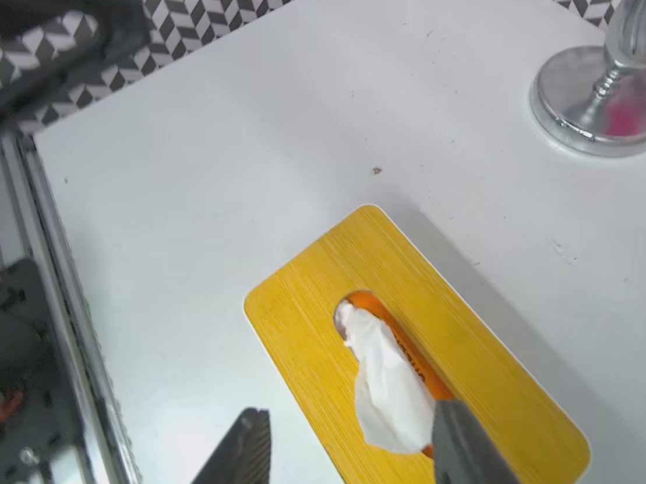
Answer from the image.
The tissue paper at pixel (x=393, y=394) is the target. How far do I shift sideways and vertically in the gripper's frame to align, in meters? The gripper should go 0.038 meters right and 0.105 meters down.
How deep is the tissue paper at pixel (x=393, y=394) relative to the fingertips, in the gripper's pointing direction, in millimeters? 87 millimeters from the fingertips.
